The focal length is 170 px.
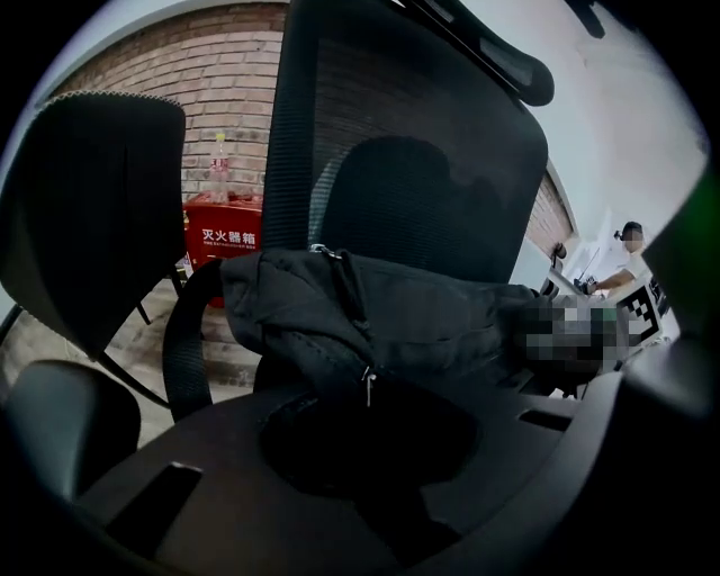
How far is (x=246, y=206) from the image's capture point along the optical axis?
513 millimetres

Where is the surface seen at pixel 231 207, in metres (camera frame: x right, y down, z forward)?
(-0.452, -0.280, 0.482)

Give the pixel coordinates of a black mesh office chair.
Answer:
(428, 124)

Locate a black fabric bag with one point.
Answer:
(428, 315)

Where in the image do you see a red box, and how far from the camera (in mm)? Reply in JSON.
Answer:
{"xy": [230, 230], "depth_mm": 530}

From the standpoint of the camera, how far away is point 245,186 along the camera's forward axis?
0.60m

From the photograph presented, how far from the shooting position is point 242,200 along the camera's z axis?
0.54 metres

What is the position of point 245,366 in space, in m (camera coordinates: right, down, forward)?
(-0.487, 0.340, 0.608)

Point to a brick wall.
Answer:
(213,79)

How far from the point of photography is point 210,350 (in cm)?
58.6

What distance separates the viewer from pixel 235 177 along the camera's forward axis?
0.56 m

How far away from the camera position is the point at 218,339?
24.95 inches

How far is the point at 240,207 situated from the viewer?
494 millimetres

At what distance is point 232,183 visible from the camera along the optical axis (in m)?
0.57

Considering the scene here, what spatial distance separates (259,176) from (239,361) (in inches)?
31.76
